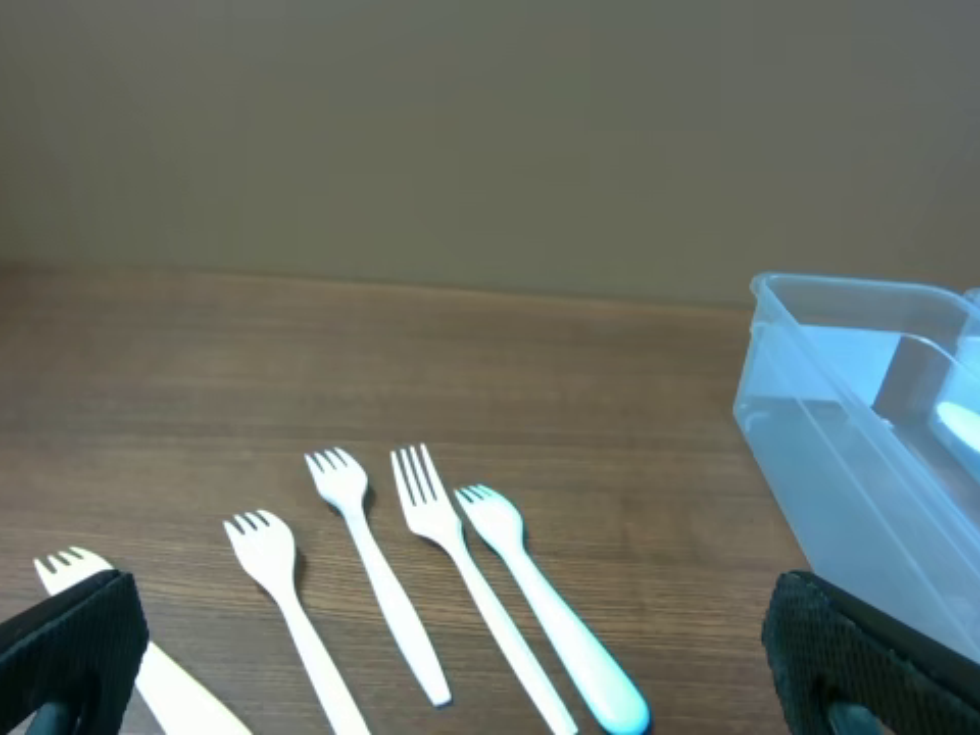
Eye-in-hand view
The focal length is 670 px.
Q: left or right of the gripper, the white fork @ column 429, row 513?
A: Left
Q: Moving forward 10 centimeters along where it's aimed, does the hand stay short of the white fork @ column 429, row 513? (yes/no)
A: Yes
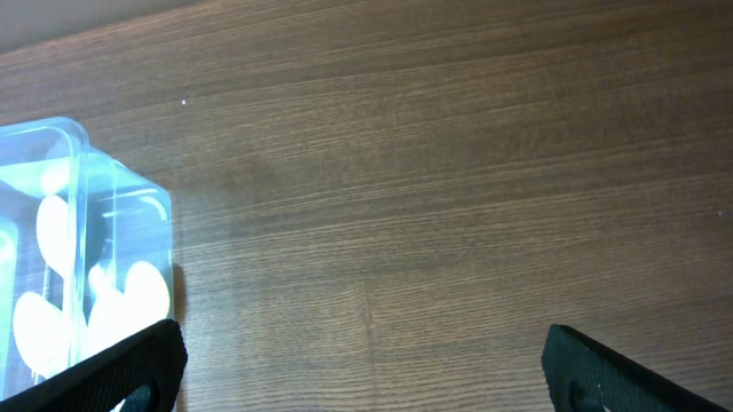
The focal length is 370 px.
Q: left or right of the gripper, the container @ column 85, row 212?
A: Left
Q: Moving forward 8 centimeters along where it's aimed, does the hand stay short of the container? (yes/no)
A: Yes
